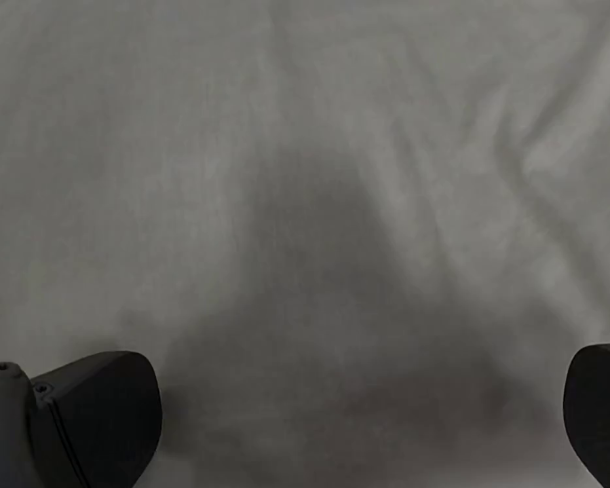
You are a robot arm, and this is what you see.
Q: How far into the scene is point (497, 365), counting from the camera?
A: Around 97 mm
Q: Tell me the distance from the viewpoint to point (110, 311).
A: Around 111 mm
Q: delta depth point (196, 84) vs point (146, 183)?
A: Around 23 mm
